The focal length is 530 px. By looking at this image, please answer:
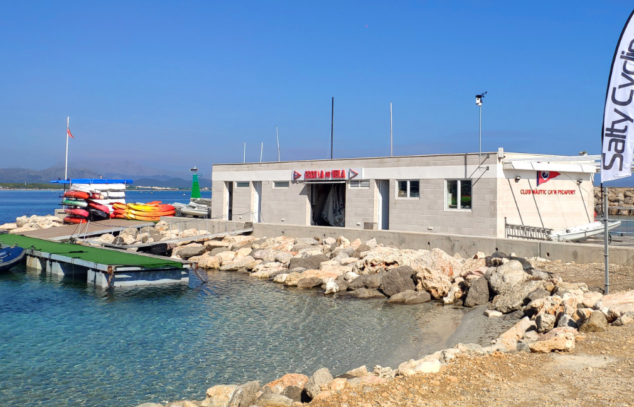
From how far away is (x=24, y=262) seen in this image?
1020 inches

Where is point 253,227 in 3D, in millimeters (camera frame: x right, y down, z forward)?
(-3410, 1308, 28728)

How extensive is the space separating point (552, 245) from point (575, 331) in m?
9.74

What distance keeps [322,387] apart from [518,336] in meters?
5.02

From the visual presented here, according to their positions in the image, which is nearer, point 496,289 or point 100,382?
point 100,382

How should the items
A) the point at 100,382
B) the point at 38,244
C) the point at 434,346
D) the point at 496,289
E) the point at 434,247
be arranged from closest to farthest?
the point at 100,382 → the point at 434,346 → the point at 496,289 → the point at 434,247 → the point at 38,244

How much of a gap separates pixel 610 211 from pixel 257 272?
48877 millimetres

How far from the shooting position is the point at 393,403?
672cm

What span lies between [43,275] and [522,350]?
70.1 feet

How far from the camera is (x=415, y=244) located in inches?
869

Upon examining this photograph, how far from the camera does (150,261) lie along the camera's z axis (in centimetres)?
2153

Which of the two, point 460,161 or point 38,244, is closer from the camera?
point 460,161

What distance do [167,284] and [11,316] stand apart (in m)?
5.80

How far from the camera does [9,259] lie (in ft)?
76.3

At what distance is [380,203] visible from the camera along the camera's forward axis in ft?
83.5

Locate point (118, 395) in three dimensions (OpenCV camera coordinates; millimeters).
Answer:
(-3571, 3459, 9607)

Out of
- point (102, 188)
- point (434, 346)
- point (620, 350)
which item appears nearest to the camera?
point (620, 350)

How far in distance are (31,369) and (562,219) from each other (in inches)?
801

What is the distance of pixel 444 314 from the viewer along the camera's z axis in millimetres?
15081

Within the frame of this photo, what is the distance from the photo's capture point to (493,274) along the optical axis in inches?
625

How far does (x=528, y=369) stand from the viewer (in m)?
7.72

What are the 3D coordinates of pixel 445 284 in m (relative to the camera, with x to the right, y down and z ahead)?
(4.08, 2.57, 16.81)

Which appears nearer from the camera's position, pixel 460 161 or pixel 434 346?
pixel 434 346
